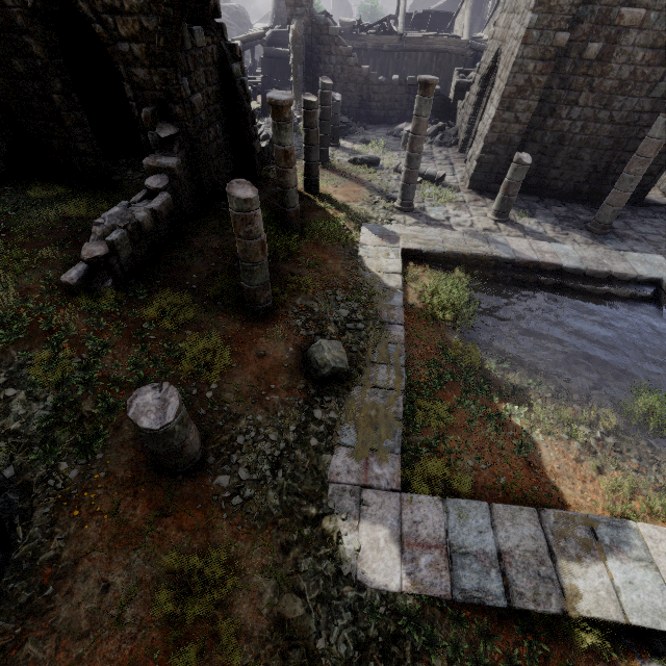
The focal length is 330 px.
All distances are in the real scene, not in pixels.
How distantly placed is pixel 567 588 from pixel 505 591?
31.3 inches

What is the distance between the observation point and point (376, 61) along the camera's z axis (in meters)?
24.0

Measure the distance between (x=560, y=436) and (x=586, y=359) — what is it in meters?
2.68

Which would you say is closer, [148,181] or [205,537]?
[205,537]

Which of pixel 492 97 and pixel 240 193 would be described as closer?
pixel 240 193

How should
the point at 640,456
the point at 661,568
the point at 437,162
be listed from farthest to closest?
the point at 437,162 → the point at 640,456 → the point at 661,568

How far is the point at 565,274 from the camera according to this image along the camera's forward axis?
391 inches

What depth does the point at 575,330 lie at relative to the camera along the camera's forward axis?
862 cm

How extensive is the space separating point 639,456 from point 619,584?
2886mm

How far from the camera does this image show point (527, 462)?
19.2ft

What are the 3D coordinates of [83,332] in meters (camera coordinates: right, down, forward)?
(-4.25, -0.01, 5.68)

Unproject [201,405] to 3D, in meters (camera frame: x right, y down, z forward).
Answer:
(-2.19, 1.20, 5.53)

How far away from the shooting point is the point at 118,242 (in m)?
6.15

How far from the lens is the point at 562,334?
8477 mm

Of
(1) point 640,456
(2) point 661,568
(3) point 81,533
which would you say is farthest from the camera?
(1) point 640,456

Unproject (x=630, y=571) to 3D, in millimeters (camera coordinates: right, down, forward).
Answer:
(3921, 3152, 4395)

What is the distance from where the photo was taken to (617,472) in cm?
584

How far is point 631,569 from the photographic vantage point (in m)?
4.41

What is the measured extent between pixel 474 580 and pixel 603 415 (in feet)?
14.9

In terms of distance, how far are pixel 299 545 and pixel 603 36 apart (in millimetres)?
16315

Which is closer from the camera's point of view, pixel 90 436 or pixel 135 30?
pixel 90 436

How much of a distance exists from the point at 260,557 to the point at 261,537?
230 millimetres

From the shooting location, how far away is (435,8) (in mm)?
36875
